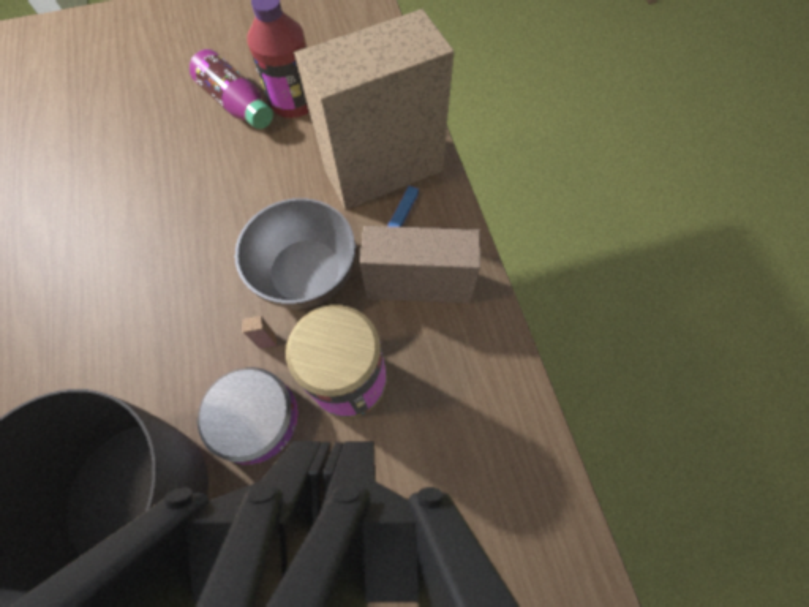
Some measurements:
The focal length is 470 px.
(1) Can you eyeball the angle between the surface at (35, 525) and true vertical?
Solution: 6°
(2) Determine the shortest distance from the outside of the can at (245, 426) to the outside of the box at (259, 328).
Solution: 2.7 cm
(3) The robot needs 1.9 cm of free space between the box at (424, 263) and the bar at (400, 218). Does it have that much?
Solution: Yes
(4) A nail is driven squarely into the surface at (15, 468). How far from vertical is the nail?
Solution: 86°
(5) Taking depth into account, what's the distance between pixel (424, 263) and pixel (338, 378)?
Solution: 13.4 cm
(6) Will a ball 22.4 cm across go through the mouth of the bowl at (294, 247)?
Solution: No
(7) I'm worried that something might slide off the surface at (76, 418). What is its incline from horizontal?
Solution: 85°
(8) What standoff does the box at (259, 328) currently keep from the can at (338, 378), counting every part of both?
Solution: 4.8 cm
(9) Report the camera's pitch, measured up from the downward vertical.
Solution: 23°
